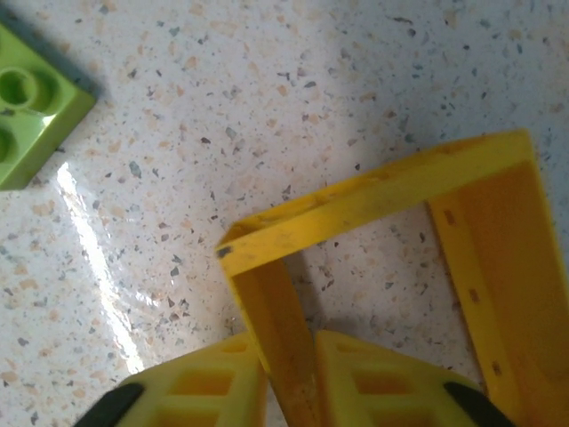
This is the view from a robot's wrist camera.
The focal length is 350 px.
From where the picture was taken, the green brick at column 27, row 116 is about 8.0 cm away.
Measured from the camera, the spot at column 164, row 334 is 9.8 cm away.
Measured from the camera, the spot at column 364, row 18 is 9.3 cm away.
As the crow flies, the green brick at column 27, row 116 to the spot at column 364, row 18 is 8.7 cm.
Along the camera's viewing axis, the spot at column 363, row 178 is 9.5 cm out.
